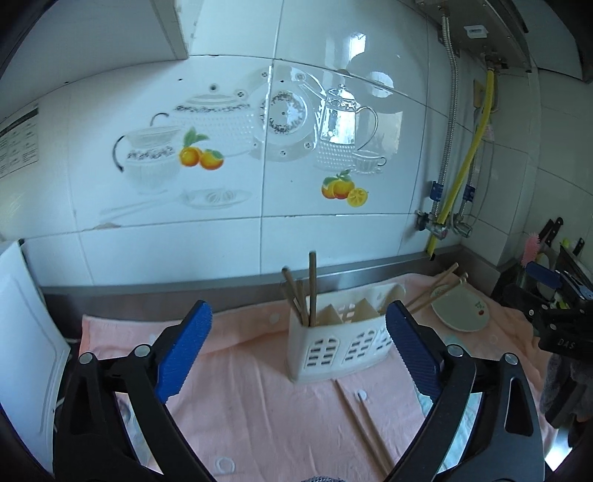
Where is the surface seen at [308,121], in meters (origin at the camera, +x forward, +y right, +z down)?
(0.315, 0.015, -0.180)

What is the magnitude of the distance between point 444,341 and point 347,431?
307 millimetres

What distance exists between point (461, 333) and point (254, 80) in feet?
2.160

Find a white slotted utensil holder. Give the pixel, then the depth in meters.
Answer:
(334, 343), 0.285 meters

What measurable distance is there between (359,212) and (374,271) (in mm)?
140

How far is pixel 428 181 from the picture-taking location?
17.94 inches

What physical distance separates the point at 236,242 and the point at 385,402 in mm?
364

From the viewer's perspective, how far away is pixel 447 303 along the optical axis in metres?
0.503

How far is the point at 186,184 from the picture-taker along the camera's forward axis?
29.2 centimetres

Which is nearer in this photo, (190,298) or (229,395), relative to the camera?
(229,395)

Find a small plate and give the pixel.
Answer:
[461, 310]

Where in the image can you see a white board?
[26,334]

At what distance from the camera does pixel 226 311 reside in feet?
1.214

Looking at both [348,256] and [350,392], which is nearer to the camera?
[350,392]

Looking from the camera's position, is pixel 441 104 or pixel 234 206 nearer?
pixel 234 206

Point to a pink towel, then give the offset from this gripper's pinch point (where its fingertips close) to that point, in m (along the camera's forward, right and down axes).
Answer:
(241, 400), offset (0.144, -0.087, 0.209)

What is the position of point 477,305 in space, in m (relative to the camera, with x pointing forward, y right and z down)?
(0.470, 0.495, 0.182)

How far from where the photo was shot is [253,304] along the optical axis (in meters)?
0.389

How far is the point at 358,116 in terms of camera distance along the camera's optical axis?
0.336m

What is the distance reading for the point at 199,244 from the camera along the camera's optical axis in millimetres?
339

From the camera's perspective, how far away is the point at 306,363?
0.980 ft
